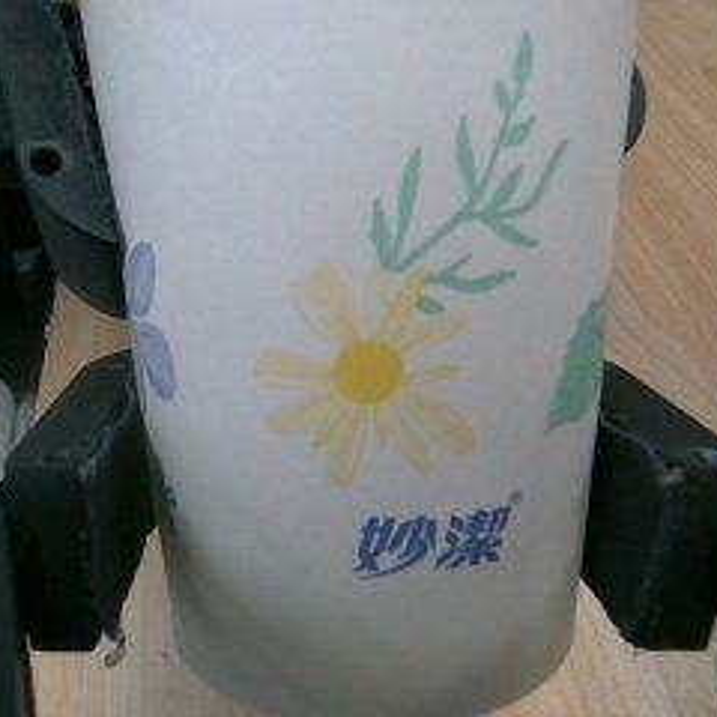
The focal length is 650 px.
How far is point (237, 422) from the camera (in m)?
0.07
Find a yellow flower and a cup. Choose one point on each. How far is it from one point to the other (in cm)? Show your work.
Yellow flower: pixel (359, 389), depth ≈ 6.1 cm
Cup: pixel (365, 144), depth ≈ 5.5 cm
Difference across the image ≈ 2.1 cm
Depth difference = 6.1 - 5.5 = 0.6 cm
Straight-line distance = sqrt(difference across the image^2 + depth difference^2) = sqrt(2.1^2 + 0.6^2) = 2.2 cm
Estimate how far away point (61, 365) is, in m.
0.31
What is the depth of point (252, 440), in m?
0.07
